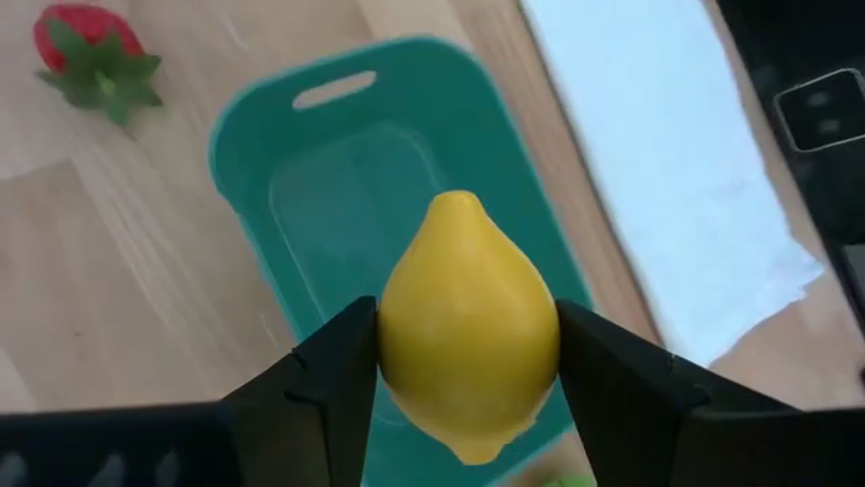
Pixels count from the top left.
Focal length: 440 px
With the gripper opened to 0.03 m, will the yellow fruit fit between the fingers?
No

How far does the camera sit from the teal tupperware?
0.198 m

